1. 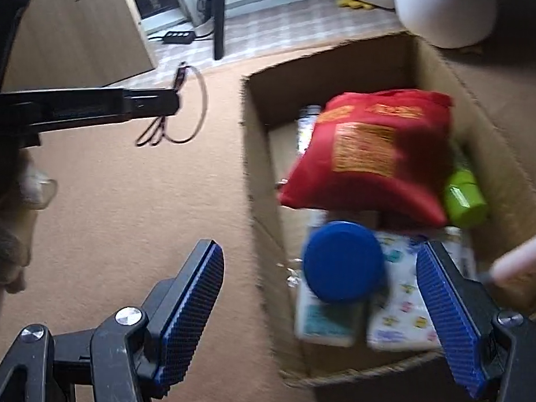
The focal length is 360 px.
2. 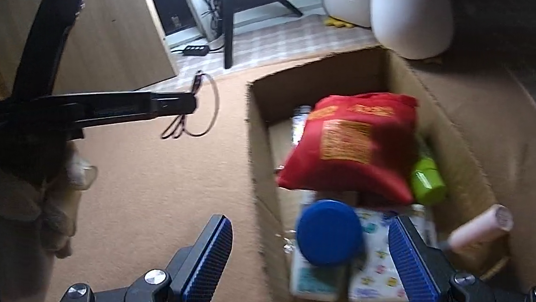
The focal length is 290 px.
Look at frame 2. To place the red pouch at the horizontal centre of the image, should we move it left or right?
left
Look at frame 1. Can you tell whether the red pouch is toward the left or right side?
right
